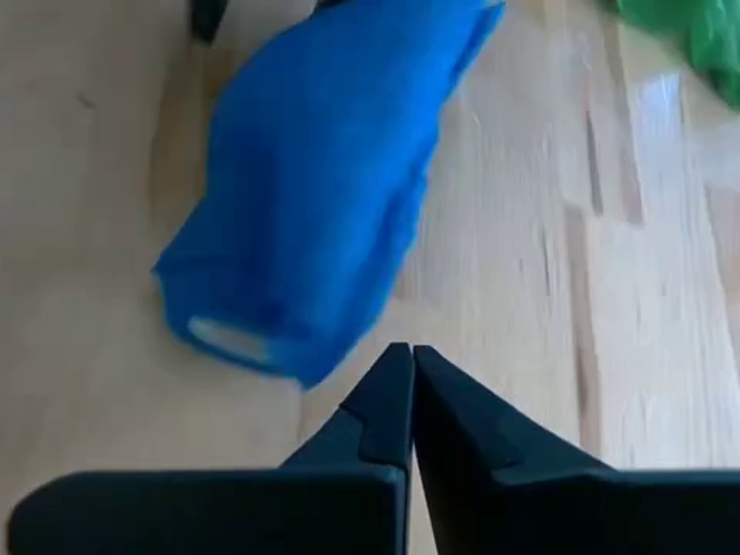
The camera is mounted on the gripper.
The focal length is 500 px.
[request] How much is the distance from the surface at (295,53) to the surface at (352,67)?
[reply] 12 millimeters
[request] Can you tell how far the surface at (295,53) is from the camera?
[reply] 99 millimeters
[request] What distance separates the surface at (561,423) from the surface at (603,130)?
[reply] 119 millimeters
